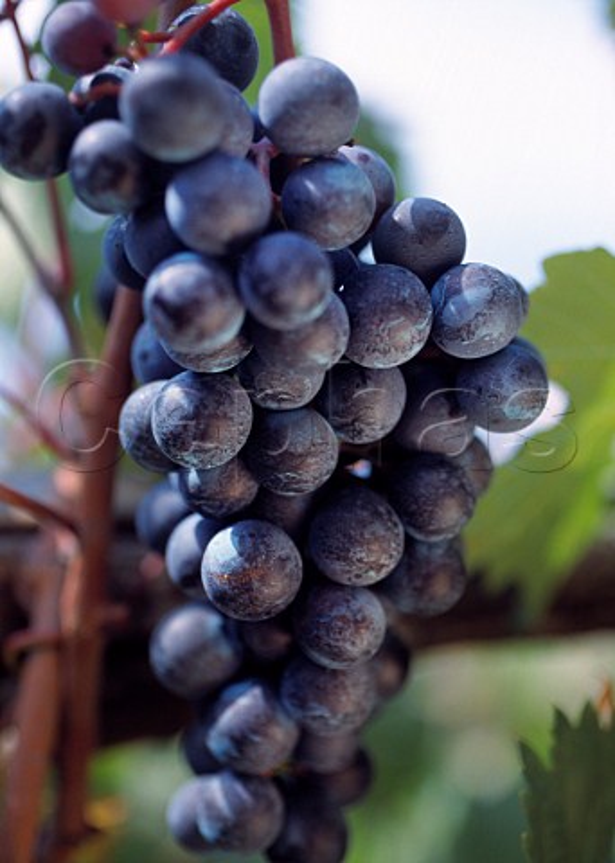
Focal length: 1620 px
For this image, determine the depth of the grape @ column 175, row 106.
It's roughly 20.6 centimeters from the lens.

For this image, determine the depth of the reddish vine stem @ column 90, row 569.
It's roughly 30.6 centimeters from the lens.

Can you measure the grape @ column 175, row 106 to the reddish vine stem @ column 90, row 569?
Around 12.3 centimeters, point to point.

